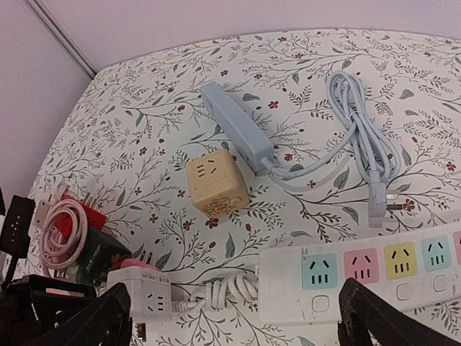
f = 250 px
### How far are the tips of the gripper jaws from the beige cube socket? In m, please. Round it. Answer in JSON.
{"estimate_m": 0.18}

